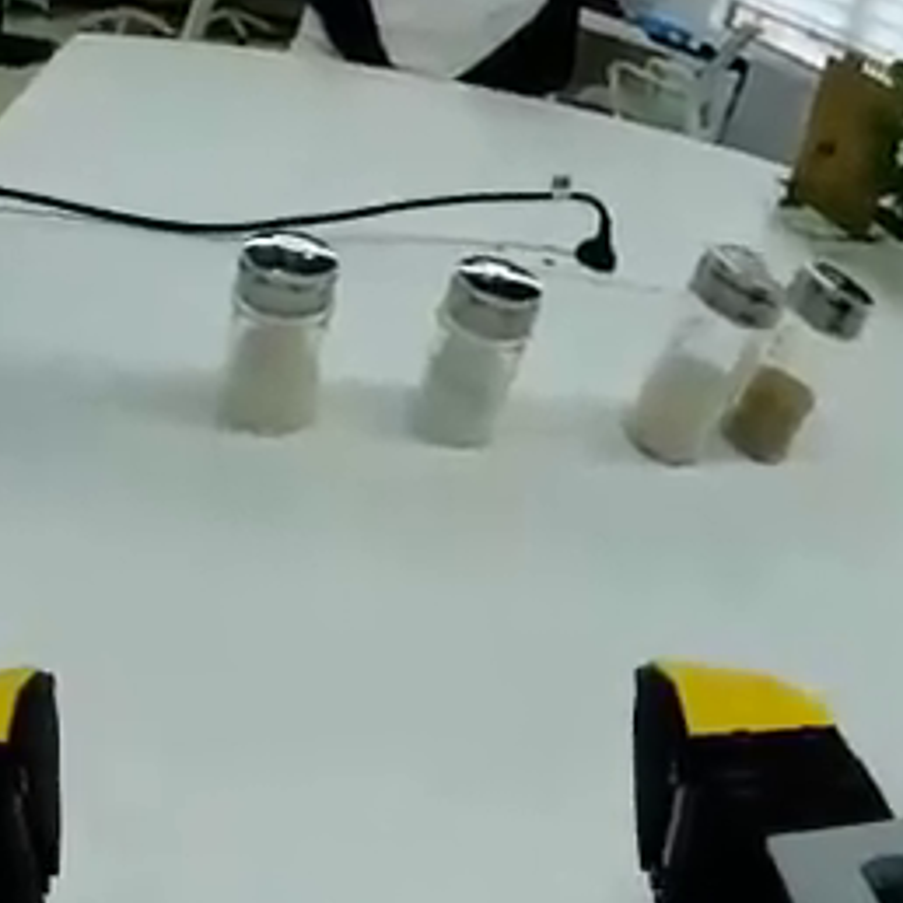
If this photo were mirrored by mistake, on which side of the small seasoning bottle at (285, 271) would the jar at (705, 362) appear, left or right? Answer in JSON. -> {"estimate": "left"}
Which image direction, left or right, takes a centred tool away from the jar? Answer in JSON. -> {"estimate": "left"}
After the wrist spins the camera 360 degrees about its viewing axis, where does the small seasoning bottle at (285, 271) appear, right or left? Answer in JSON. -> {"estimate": "left"}
